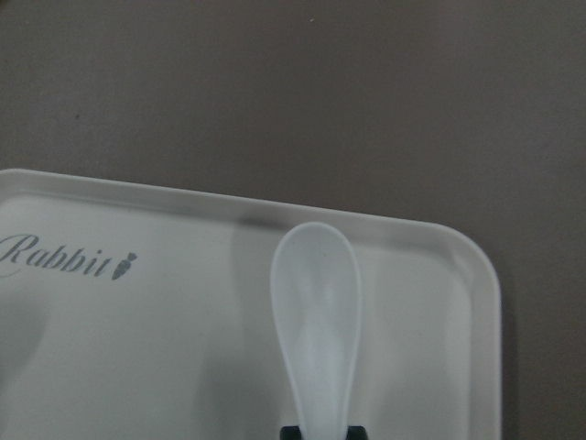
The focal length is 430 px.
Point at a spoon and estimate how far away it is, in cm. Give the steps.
Position in the image: (316, 293)
Edges: (277, 330), (360, 330)
Span in pixels = 360 − 277 = 83 px
Actual span ≈ 4.0 cm
Distance = focal length × actual span / span in pixels = 430 × 4.0 / 83 = 20.7 cm
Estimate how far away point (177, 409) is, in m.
0.20
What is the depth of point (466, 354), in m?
0.20
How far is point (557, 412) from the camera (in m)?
0.19
